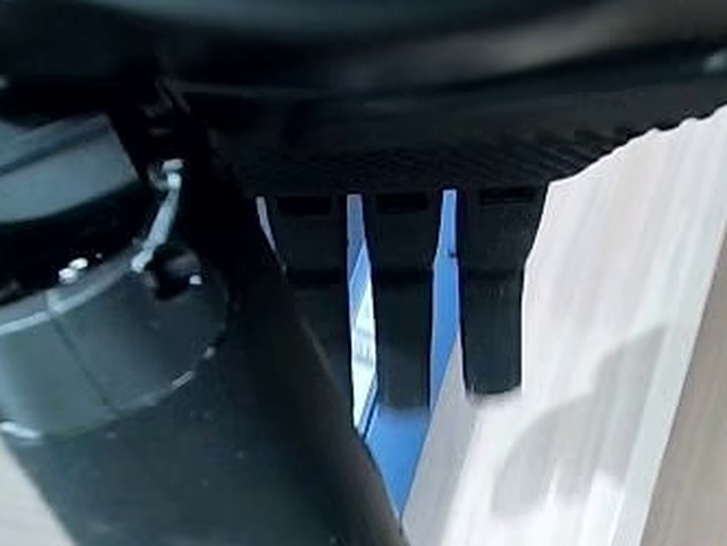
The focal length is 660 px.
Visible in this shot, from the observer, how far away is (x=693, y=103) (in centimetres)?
6.6

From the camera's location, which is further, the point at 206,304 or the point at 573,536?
the point at 573,536

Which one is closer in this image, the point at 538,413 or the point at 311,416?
the point at 311,416

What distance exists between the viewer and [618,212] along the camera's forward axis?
10.96 inches

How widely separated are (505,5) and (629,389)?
0.218m

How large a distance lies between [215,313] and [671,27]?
43 millimetres

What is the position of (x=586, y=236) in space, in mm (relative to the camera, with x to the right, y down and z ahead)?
(92, -14, 287)

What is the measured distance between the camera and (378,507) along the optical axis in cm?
7.6

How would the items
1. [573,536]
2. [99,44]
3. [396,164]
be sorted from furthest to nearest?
[573,536]
[396,164]
[99,44]

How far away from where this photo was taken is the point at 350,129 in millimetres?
65

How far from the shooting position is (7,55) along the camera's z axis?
2.11 inches

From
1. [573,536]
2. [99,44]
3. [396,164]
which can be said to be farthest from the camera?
[573,536]

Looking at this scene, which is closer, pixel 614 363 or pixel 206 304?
pixel 206 304

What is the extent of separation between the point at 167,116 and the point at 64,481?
0.036 metres

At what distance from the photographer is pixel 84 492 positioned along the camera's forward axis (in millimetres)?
61

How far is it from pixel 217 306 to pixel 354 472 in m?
0.027

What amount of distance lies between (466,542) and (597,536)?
0.064 m

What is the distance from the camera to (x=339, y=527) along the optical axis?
70 mm

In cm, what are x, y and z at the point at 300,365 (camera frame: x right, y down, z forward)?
(-0.7, 1.0, 6.7)

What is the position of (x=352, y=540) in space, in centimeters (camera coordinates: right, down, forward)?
(-0.1, 3.0, 7.1)

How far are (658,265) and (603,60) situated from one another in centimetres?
21.7

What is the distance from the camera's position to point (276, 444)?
64 millimetres

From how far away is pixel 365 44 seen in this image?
5.3cm
